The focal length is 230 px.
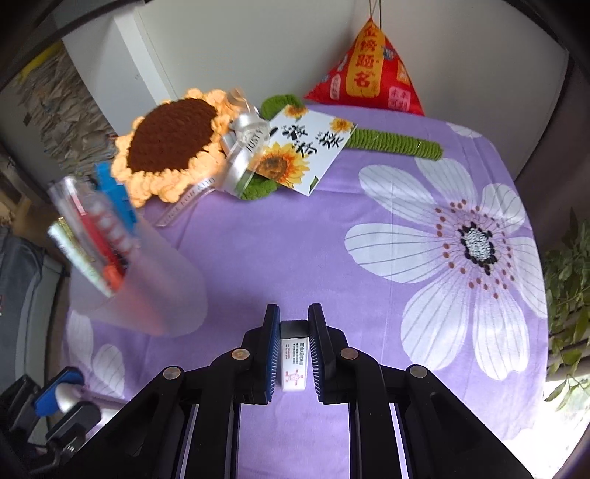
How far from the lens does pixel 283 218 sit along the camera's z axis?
204mm

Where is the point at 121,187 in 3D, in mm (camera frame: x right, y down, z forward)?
(-81, -31, 82)

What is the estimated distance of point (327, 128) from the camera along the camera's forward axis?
0.212m

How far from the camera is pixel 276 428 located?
5.01 inches

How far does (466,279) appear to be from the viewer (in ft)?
0.509

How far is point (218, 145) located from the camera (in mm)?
220

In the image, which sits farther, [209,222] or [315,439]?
[209,222]

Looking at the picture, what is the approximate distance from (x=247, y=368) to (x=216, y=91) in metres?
0.333

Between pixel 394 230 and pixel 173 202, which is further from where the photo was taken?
pixel 173 202

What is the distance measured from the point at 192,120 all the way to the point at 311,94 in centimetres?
25.1

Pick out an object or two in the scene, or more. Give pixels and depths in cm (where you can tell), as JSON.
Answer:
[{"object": "sunflower card", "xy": [306, 151], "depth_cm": 20.4}, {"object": "green stem", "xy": [394, 142], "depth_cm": 21.0}, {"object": "slim white eraser stick", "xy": [294, 359], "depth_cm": 11.7}, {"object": "red pyramid ornament", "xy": [365, 73], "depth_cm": 26.9}, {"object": "plant", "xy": [568, 279]}]

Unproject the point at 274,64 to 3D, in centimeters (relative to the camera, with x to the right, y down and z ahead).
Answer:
(-4.1, -41.7, 37.9)

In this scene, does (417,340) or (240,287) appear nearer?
(417,340)

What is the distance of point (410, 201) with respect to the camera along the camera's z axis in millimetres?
195

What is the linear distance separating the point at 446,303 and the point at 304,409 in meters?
0.136

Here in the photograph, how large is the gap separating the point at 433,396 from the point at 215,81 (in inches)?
25.49

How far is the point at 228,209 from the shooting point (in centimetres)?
21.8

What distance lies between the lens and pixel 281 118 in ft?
0.735
